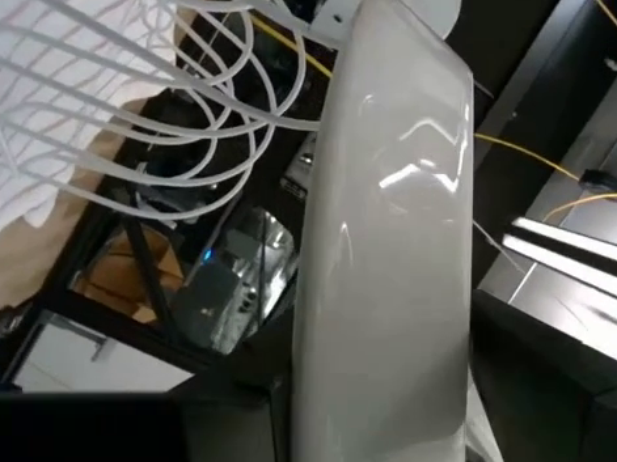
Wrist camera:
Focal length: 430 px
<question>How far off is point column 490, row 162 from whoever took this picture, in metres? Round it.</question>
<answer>The camera sees point column 490, row 162 at a depth of 2.61 m.</answer>
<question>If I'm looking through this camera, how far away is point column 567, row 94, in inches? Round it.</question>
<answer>Point column 567, row 94 sits 100 in from the camera.</answer>
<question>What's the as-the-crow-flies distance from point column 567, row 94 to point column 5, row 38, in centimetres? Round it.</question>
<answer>The Euclidean distance from point column 567, row 94 to point column 5, row 38 measures 299 cm.</answer>
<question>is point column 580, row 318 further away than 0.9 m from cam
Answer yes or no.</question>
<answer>yes</answer>
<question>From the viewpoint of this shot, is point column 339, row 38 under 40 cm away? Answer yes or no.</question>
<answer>yes</answer>
